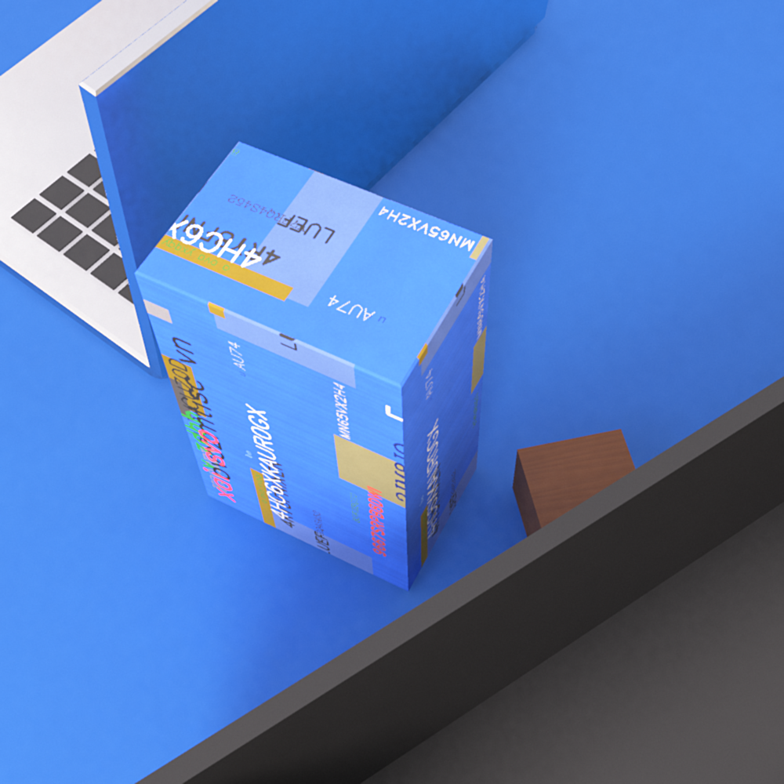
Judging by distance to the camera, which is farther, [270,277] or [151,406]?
[151,406]

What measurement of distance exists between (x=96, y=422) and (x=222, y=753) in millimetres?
237

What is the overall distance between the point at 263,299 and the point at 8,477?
0.21 m

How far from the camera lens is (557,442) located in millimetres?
504

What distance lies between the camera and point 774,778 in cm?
45.9

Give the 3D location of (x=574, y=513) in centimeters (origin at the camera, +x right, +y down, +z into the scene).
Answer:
(5.9, 3.9, 39.1)

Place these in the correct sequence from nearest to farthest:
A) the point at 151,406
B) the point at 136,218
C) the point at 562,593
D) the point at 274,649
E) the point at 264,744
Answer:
the point at 264,744 < the point at 562,593 < the point at 136,218 < the point at 274,649 < the point at 151,406

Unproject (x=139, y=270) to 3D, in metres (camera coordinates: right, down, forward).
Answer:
(-0.082, -0.040, 0.397)

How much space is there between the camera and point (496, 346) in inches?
22.48

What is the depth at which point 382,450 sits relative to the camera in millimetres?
412

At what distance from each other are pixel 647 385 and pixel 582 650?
13.4 centimetres

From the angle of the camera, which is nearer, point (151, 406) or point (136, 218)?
point (136, 218)

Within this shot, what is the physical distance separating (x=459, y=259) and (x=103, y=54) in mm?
353

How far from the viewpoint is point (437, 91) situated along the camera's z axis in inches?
24.26

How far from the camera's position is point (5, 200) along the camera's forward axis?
0.61m

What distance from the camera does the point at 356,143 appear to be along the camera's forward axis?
57.5 centimetres

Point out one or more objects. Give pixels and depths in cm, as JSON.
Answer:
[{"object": "box", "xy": [324, 356], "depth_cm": 37.9}]

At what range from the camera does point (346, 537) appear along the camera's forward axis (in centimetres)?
49.2
